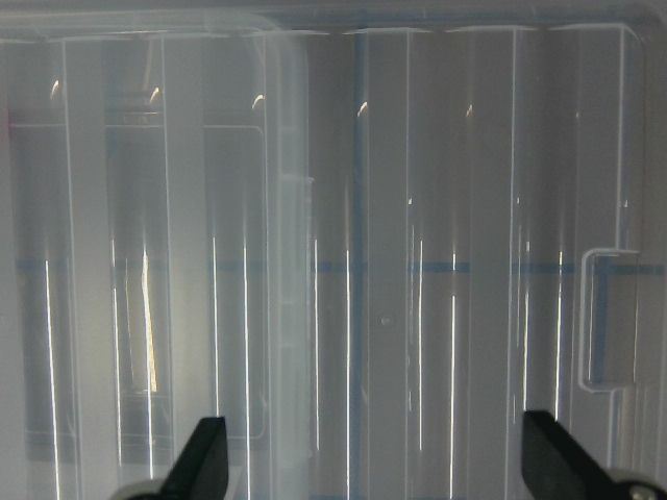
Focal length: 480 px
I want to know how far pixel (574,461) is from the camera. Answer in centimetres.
Looks like 11.5 centimetres.

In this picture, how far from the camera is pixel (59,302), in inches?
Close to 18.8 inches.

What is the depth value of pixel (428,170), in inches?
Estimated at 18.6 inches.

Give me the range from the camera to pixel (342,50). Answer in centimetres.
Roughly 46.3 centimetres from the viewpoint.

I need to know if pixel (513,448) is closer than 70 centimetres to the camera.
yes

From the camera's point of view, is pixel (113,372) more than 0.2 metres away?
yes

